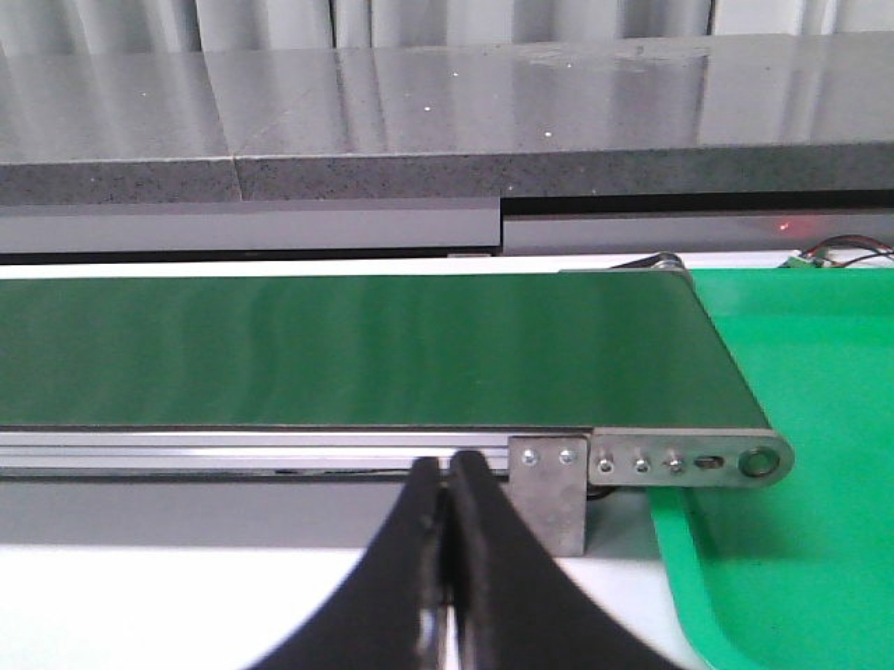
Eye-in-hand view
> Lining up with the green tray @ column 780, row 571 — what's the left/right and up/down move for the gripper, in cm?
14.2 cm right and 13.7 cm down
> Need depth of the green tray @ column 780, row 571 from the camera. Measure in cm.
around 30.1 cm
